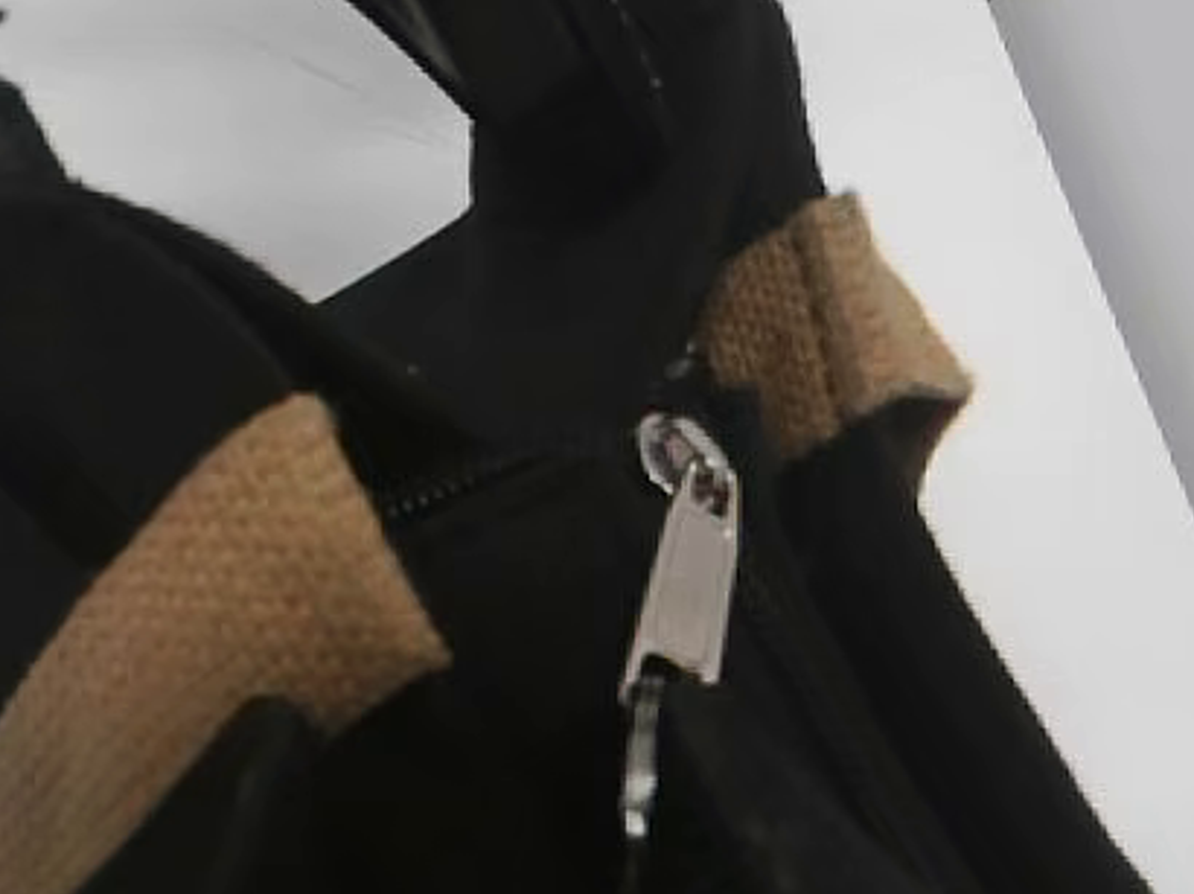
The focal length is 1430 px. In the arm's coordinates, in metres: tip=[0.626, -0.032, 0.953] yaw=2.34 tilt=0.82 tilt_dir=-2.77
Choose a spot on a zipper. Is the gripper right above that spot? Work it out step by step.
Zipper: at (531, 467)
Going straight down, the gripper lands at: (493, 815)
Gap right in the picture ≈ -0.001 m
Gap up in the picture ≈ 0.028 m
Picture right, in the arm's axes = (cos(yaw), sin(yaw)) = (cos(2.34), sin(2.34)) = (-0.696, 0.718)
Picture up, in the arm's axes = (-sin(yaw), cos(yaw)) = (-0.718, -0.696)
Move = gap right × picture right + gap up × picture up = -0.001 × (-0.696, 0.718) + 0.028 × (-0.718, -0.696) = (-0.019, -0.020) m
Target = tip + move = (0.626, -0.032) + (-0.019, -0.020) = (0.607, -0.052) m
Length of the move = √((-0.019)² + (-0.020)²) = 0.028 m
Lined up (within 0.02 m)? 0.028 ≥ 0.02, so no
